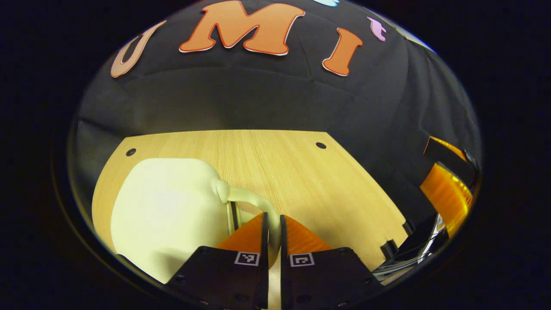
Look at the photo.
Which has the larger distance to the camera, the small cream suitcase near <165, 211> or the wooden table near <297, 172>?

The wooden table is deeper.

Depth reading at the surface at <374, 229>?

It's roughly 305 millimeters from the lens.

Checking: how far is the surface at <262, 67> from my camera right now?

The depth is 398 millimeters.

what is distance of the surface at <313, 66> to the camera

425 millimeters or so.

whats closer to the camera the surface at <293, 77> or the surface at <208, 204>

That's the surface at <208, 204>.

Am I right that the surface at <251, 248> is closer to the camera than the surface at <269, 150>, or not?

Yes

